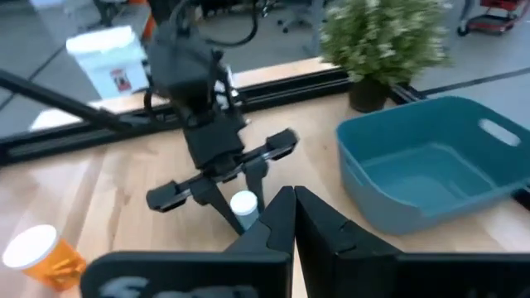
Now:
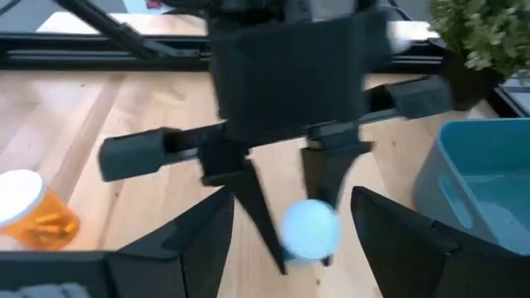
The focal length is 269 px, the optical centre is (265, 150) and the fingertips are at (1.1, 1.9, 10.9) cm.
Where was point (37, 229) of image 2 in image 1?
[54, 274]
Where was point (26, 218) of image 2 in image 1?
[46, 261]
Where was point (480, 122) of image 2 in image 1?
[362, 117]
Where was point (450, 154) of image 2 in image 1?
[347, 146]
